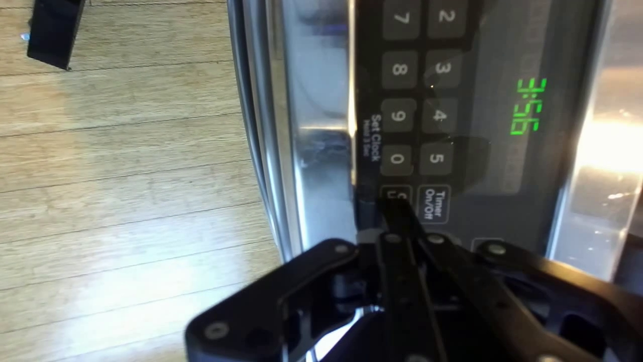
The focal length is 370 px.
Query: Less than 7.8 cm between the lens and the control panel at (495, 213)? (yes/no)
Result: no
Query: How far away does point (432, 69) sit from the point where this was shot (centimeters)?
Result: 14.8 cm
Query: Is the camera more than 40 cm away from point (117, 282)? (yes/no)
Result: yes
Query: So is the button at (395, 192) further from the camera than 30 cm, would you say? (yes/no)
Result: no
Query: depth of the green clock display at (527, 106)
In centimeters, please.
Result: 15.4 cm
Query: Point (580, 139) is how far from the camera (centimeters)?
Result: 15.3 cm
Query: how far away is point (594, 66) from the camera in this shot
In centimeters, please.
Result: 14.3 cm
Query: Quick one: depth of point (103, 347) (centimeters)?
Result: 114.3 cm
